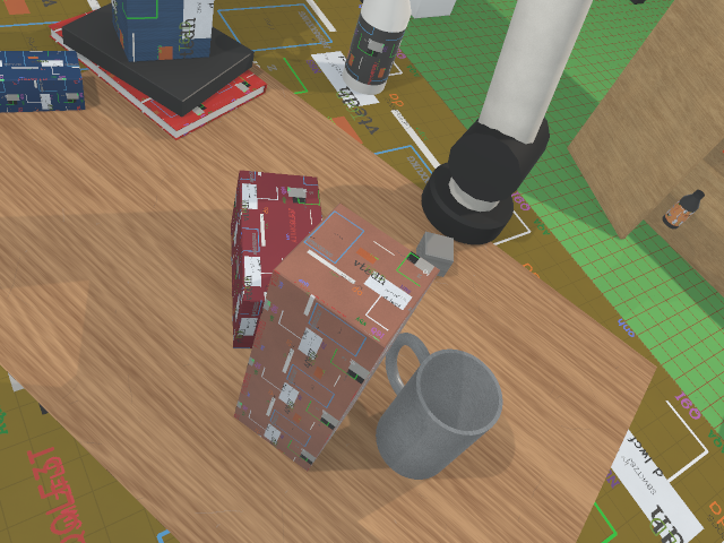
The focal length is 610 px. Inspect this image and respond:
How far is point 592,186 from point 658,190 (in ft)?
0.870

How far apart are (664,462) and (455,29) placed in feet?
6.760

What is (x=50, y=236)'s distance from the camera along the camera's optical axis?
1.735ft

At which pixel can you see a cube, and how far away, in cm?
(437, 251), 60.1 cm

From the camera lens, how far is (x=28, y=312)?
19.08 inches

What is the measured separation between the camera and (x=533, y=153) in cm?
58.7

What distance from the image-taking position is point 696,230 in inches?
77.55

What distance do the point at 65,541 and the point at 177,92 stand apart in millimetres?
424

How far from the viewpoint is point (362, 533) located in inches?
17.95

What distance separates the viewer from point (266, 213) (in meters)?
0.510

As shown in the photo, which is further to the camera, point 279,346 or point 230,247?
point 230,247

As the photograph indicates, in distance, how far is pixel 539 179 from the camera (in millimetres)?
1923

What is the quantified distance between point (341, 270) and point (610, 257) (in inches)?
64.79

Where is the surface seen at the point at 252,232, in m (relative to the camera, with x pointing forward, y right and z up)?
(0.494, -0.089, 0.032)

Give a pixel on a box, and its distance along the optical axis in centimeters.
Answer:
(327,330), 33.2 centimeters

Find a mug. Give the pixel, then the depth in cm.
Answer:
[448, 397], 49.9 cm

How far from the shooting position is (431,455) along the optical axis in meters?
0.448

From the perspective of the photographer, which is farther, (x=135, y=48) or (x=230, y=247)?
(x=135, y=48)

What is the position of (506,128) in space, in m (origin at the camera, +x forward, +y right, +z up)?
(0.561, 0.133, 0.132)

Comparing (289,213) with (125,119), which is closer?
(289,213)
